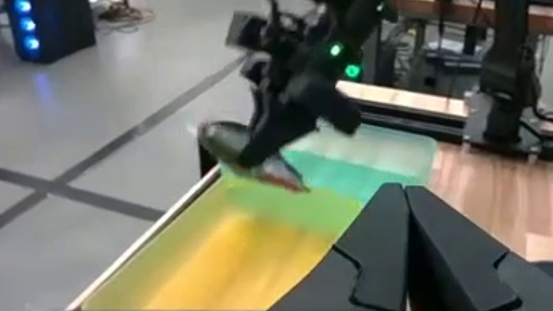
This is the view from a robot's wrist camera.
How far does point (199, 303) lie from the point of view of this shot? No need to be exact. Around 0.57 metres.
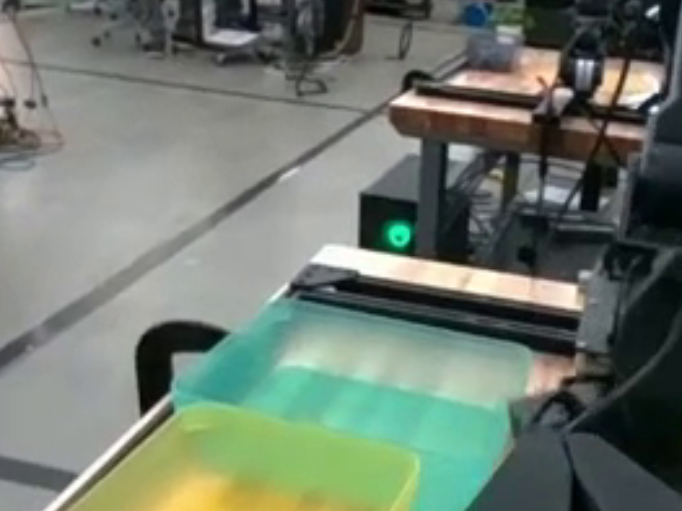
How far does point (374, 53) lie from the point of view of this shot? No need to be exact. Around 5.50 metres.
